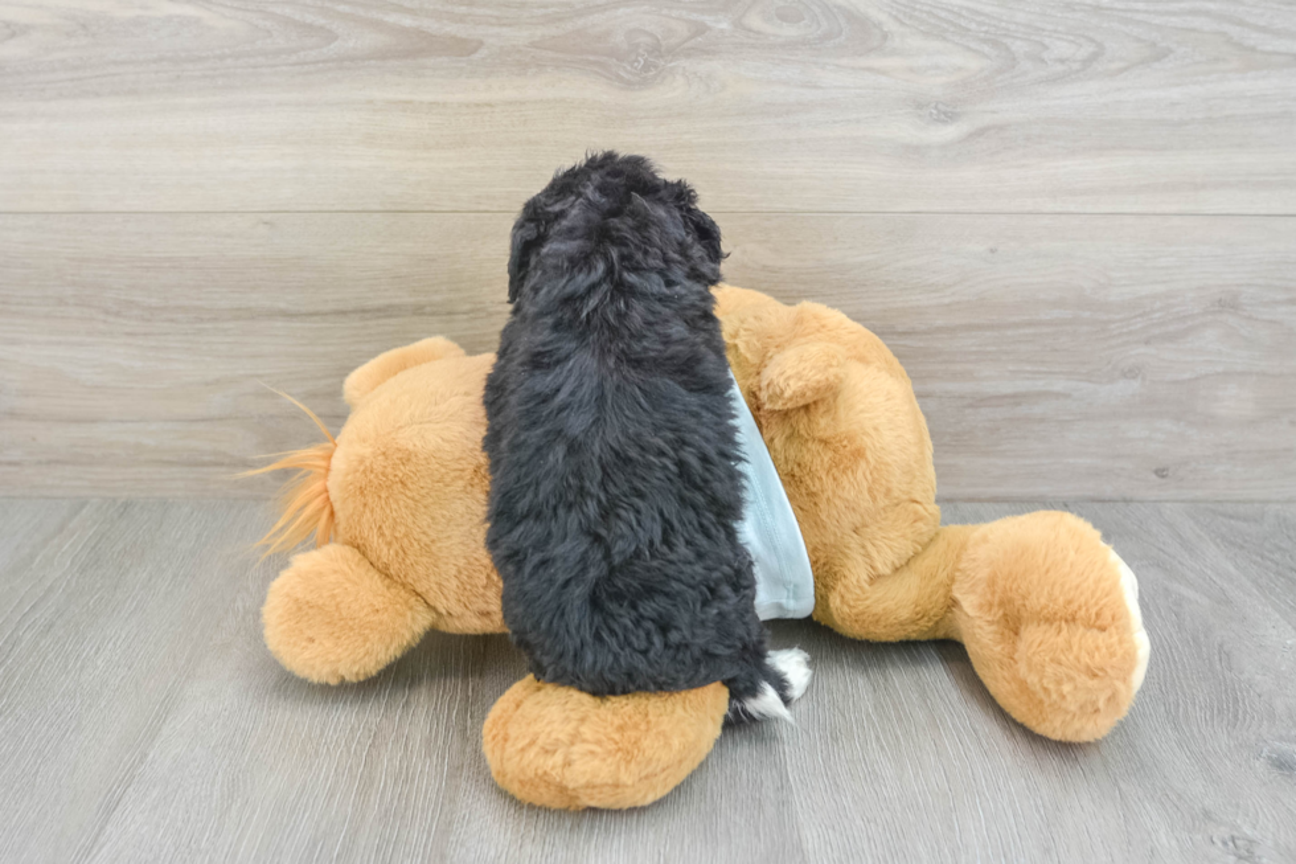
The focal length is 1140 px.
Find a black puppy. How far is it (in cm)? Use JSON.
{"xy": [623, 450], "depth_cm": 56.9}
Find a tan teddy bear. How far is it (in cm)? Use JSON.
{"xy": [837, 504], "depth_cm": 64.9}
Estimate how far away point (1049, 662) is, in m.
0.601
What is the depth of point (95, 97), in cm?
78.5
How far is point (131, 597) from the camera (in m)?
0.769
